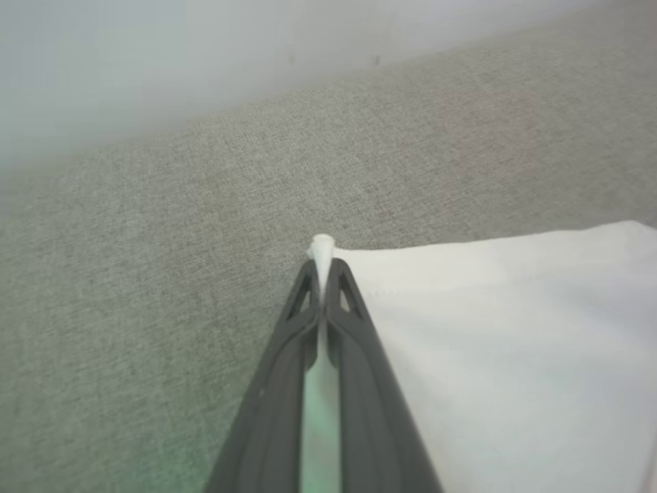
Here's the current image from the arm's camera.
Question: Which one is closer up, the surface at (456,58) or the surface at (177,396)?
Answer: Looks like the surface at (177,396).

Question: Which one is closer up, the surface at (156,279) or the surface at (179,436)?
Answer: Looks like the surface at (179,436).

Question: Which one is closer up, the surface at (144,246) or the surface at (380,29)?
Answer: Looks like the surface at (144,246).

